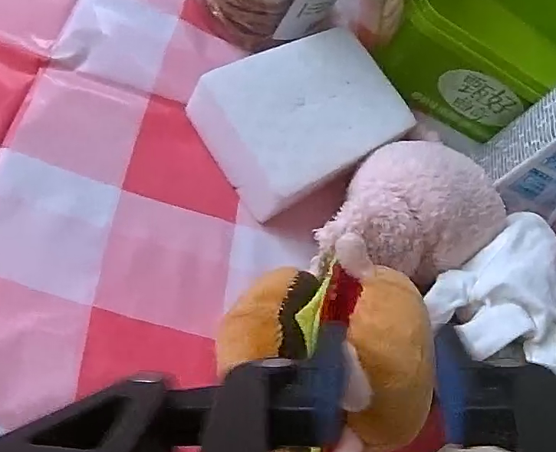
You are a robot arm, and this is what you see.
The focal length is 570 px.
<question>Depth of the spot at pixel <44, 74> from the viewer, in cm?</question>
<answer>25.4</answer>
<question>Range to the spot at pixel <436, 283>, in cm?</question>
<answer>23.4</answer>
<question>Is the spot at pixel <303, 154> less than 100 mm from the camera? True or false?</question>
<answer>False</answer>
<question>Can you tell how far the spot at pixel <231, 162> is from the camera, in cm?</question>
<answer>25.9</answer>
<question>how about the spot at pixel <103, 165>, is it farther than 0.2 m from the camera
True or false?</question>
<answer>True</answer>
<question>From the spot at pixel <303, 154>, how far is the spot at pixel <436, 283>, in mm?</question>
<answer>81</answer>
